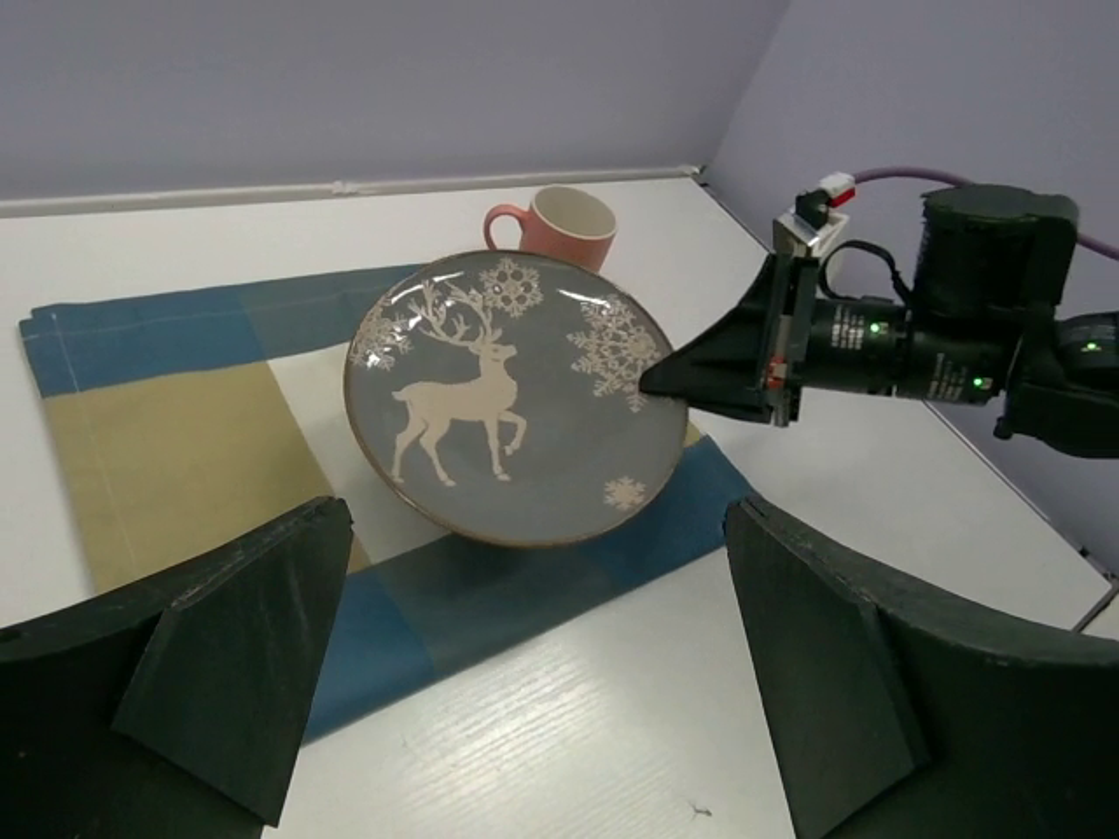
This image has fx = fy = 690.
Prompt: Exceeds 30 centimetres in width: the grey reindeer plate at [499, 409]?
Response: no

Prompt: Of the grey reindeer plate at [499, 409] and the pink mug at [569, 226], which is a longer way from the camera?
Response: the pink mug

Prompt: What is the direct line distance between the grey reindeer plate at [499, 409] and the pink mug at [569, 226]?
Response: approximately 286 millimetres

